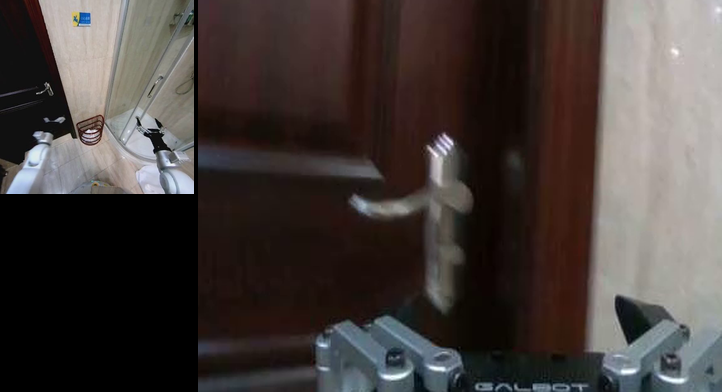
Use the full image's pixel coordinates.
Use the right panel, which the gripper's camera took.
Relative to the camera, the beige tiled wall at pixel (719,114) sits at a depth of 471 millimeters.
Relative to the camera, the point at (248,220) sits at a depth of 416 millimeters.
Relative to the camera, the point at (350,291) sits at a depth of 444 millimeters.
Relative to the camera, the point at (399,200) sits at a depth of 452 millimeters.
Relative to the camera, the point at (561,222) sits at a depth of 393 millimeters.
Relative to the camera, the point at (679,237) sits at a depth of 460 millimeters.
